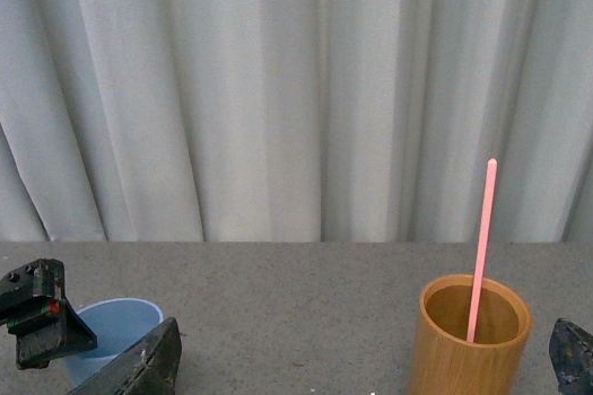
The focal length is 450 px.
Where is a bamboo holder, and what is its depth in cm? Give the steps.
Pixel: (467, 387)
Edges: (412, 359), (514, 373)
Size in the image = √((514 - 412)² + (373 - 359)²) = 103 px
Actual size ≈ 7.4 cm
Depth = focal length · actual size / size in the image = 450 · 7.4 / 103 = 32.3 cm
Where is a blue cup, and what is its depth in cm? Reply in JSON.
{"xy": [112, 325], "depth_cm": 37.5}
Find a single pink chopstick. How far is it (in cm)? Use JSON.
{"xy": [481, 245], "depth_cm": 35.6}
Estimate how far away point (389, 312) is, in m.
0.521
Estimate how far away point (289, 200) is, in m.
0.619
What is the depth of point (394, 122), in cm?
56.4
